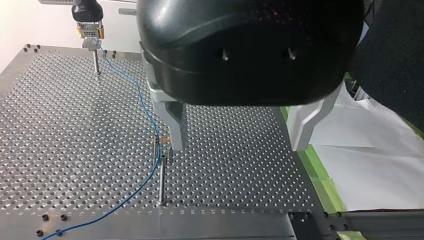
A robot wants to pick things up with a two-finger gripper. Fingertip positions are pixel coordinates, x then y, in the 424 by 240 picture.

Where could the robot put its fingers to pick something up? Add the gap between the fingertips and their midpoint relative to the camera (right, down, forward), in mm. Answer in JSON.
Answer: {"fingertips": [[153, 188], [169, 189]], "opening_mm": 29, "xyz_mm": [-102, 113, 574]}

